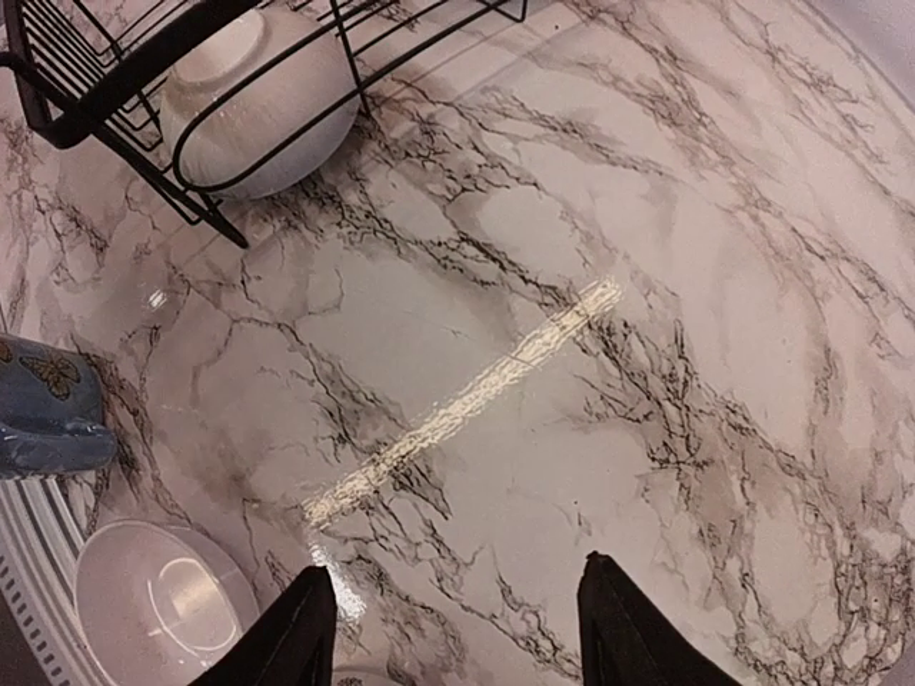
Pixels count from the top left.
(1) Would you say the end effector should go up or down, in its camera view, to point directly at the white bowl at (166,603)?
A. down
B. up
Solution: A
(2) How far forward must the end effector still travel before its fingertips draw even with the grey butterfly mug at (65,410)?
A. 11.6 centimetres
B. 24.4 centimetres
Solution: A
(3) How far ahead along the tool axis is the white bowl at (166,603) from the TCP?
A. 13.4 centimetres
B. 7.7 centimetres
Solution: B
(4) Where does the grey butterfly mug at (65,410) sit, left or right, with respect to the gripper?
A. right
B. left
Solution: B
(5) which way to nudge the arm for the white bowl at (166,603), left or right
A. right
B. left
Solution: B
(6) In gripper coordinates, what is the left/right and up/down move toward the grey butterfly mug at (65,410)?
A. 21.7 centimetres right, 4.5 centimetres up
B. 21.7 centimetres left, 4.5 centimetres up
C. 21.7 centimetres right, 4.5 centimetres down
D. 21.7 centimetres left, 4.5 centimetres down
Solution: D
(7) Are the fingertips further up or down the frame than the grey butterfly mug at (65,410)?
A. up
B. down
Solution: B
